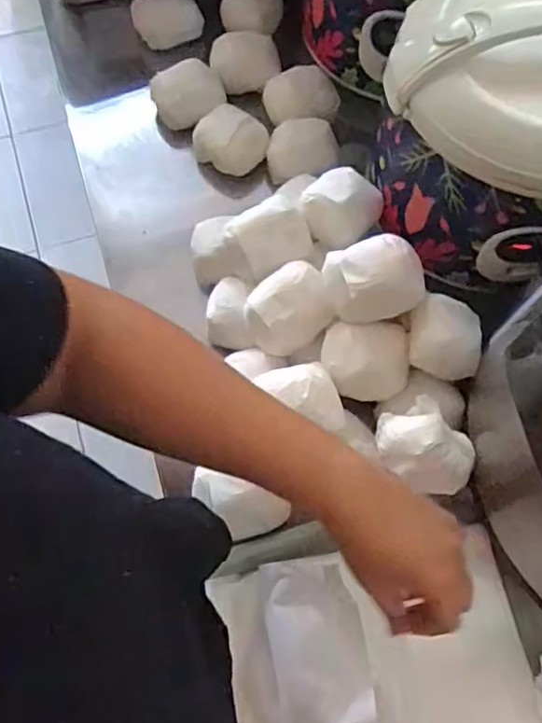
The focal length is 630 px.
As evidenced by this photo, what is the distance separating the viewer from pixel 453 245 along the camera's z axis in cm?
57.9

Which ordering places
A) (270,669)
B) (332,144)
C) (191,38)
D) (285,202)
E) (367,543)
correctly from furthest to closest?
(191,38)
(332,144)
(285,202)
(270,669)
(367,543)

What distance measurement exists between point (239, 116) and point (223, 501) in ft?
1.368

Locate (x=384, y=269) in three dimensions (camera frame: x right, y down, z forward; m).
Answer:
(0.095, -0.079, 0.515)

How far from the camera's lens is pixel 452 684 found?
1.728 feet

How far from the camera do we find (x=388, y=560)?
419 mm

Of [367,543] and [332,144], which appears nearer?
[367,543]

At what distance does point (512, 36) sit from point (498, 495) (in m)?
0.369

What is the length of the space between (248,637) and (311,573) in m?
0.081

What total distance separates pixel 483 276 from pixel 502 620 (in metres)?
0.307

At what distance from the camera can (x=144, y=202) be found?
0.697 meters

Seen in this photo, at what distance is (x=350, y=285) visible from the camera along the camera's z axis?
1.711 feet

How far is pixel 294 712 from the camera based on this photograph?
1.648 ft

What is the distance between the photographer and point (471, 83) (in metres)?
0.470

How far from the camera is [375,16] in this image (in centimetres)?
62.0

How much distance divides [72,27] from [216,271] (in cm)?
46.9

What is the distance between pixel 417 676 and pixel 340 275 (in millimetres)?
336

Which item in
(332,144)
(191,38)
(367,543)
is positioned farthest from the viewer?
(191,38)

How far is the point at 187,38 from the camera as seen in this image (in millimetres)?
783

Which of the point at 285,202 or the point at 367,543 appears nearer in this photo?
the point at 367,543

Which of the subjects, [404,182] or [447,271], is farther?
[447,271]

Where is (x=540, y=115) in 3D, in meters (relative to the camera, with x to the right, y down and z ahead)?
(0.215, -0.197, 0.478)

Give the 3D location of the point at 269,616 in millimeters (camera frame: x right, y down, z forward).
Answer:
(-1, 198, 514)
